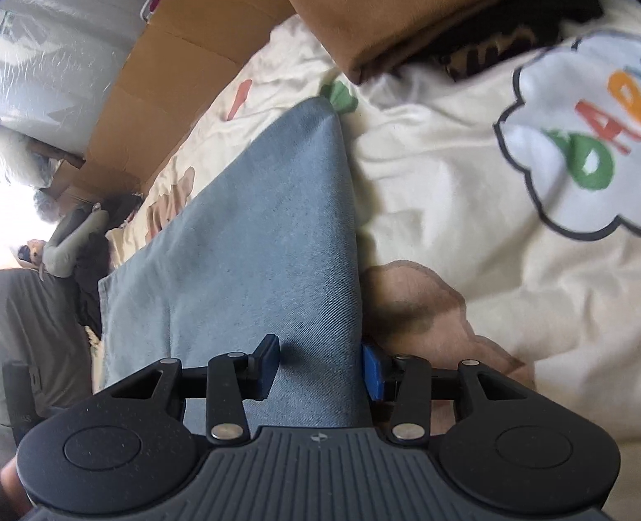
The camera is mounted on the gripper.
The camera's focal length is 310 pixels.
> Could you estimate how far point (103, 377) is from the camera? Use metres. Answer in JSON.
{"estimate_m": 0.401}
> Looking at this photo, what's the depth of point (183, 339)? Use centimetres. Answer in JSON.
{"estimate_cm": 24.9}
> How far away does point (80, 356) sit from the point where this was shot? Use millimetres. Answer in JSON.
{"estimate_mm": 685}
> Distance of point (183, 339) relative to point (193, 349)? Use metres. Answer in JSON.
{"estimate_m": 0.020}
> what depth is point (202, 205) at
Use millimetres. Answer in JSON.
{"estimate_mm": 299}
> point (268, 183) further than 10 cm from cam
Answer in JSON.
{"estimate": true}
